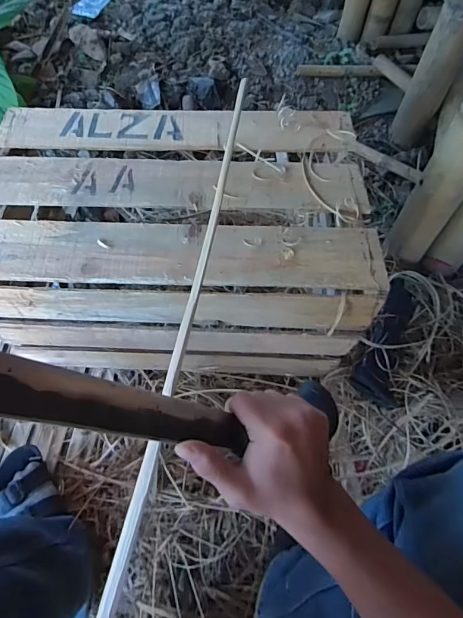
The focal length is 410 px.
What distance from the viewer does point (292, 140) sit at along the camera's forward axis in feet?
2.040

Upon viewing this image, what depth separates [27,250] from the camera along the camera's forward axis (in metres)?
0.521

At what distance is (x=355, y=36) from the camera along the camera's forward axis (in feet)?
4.341

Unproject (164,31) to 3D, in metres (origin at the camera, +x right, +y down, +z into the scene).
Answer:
(-0.238, -1.004, 1.310)

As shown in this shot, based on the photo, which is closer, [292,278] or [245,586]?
[292,278]

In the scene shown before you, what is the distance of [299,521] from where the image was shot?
360 millimetres

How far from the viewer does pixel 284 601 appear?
1.975 feet

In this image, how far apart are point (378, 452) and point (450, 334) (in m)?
0.266

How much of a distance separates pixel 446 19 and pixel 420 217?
501 millimetres

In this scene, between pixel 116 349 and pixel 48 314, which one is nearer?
pixel 48 314

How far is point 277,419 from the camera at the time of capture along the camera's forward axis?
13.90 inches

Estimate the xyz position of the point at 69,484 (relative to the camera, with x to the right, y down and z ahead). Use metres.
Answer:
(-0.289, 0.301, 0.755)

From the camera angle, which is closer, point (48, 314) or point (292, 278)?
point (292, 278)

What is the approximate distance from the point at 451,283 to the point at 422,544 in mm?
647

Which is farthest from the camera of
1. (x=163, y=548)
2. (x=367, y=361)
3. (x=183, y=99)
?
(x=183, y=99)

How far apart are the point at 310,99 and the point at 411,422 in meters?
0.978

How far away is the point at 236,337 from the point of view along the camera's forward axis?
0.648 metres

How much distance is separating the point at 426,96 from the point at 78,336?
1039 mm

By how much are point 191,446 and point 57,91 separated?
130.2 cm

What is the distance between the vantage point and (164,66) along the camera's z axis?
1.267 meters

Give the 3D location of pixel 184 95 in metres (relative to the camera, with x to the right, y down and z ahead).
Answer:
(-0.150, -0.687, 1.202)

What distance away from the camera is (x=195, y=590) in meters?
0.691

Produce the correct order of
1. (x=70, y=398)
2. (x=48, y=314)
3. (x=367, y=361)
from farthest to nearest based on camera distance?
(x=367, y=361) → (x=48, y=314) → (x=70, y=398)
